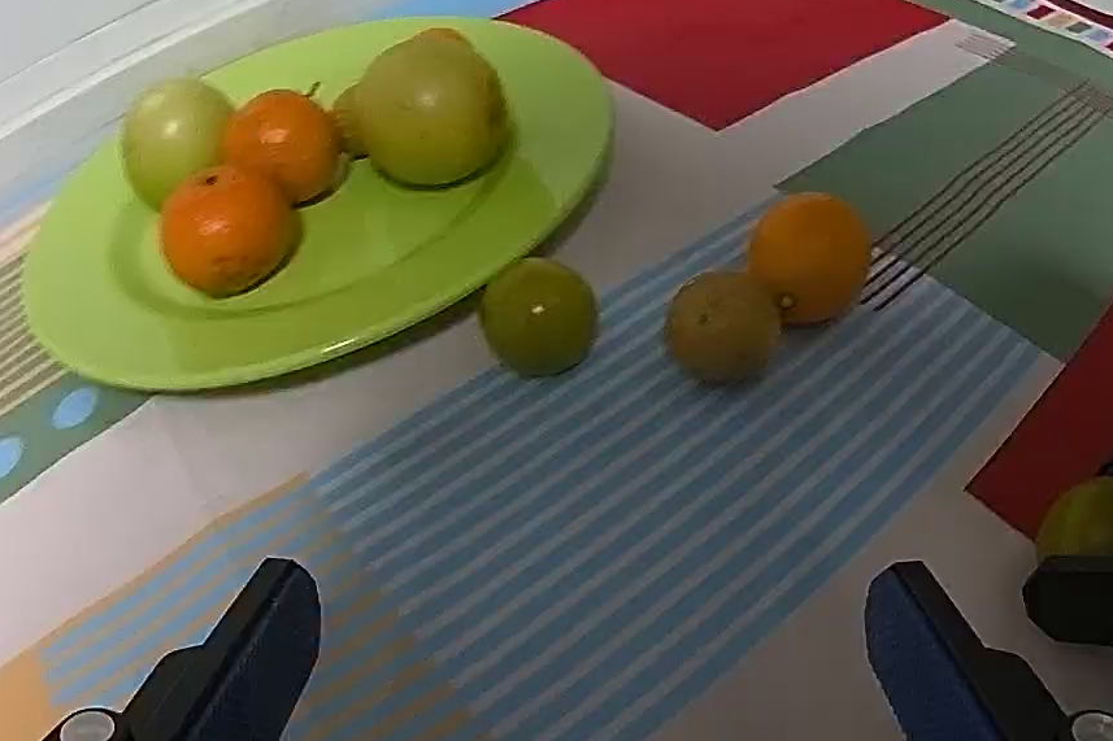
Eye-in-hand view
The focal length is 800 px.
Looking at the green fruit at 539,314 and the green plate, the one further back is the green plate.
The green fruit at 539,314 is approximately 2.8cm in width.
